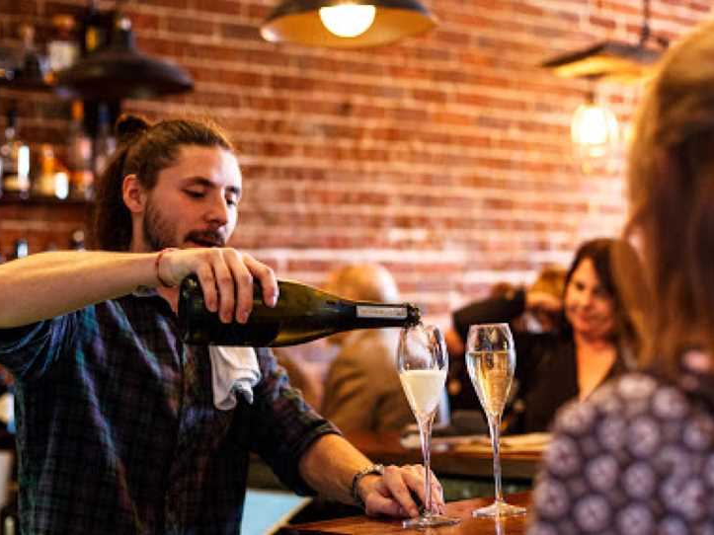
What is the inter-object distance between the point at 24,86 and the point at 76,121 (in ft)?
0.75

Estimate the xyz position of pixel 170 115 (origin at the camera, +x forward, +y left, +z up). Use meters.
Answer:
(2.22, 0.33, 0.27)

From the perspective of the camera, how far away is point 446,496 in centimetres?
283

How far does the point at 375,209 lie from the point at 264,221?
0.57 m

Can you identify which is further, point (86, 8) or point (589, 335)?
point (86, 8)

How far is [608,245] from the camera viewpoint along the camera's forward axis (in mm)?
3629

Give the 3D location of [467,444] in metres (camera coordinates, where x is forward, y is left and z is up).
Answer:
(2.86, -0.26, -0.41)

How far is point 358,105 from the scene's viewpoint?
509 centimetres

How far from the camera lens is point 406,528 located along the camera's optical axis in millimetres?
1526

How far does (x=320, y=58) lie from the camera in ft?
16.3

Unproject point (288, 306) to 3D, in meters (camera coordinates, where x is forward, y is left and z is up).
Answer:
(1.69, 0.09, -0.05)

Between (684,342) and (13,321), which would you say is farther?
(13,321)

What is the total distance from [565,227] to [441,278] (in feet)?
2.69

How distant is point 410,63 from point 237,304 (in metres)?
3.90

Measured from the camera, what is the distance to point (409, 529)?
4.97 feet

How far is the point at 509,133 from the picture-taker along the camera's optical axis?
558cm

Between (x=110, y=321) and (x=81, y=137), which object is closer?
(x=110, y=321)

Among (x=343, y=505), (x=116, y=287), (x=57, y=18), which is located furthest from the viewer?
(x=57, y=18)

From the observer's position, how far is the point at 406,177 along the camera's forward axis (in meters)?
5.24

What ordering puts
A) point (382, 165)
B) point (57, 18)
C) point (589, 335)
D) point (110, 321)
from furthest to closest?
point (382, 165), point (57, 18), point (589, 335), point (110, 321)

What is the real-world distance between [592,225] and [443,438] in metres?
3.18

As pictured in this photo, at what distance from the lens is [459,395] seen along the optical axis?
4.66 m

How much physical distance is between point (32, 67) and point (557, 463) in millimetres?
3646
